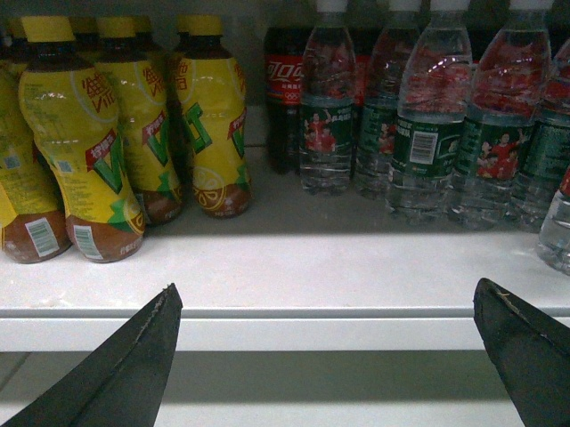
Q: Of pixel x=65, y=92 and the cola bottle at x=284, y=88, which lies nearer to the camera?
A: Pixel x=65, y=92
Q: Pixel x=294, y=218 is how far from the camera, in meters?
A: 0.415 meters
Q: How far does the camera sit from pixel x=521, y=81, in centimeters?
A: 31.3 centimeters
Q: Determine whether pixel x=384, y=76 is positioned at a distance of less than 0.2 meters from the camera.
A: Nope
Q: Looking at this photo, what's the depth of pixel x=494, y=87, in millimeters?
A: 322 millimeters
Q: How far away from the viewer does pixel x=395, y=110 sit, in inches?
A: 15.4 inches
